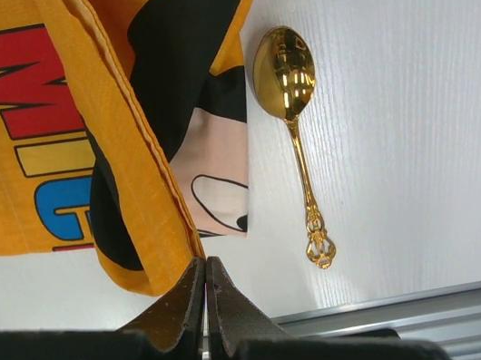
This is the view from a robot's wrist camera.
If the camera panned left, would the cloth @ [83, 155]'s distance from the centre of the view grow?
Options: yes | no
no
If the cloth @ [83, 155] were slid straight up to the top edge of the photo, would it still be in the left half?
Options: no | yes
yes
